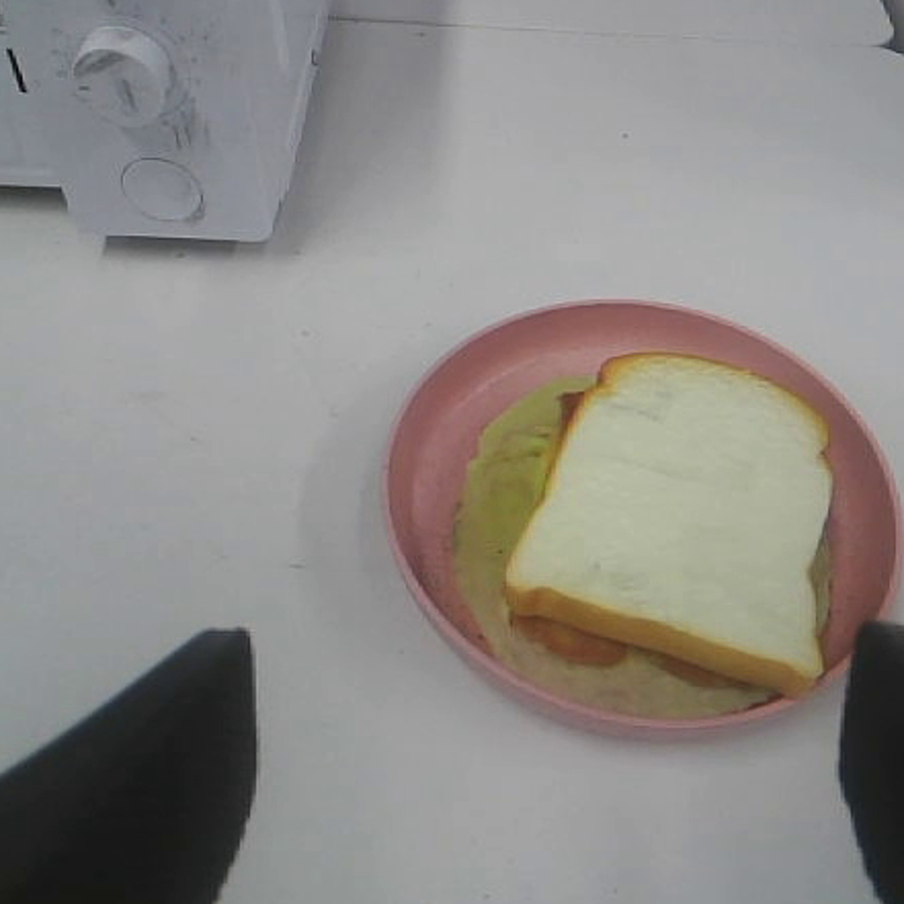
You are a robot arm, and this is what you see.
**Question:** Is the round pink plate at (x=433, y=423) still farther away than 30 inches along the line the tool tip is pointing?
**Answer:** No

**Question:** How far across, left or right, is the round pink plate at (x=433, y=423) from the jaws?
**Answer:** 1.7 inches to the left

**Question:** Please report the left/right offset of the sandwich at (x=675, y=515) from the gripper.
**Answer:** 2.0 inches to the right

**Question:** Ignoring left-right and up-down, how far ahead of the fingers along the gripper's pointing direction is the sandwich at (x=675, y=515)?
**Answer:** About 9.4 inches

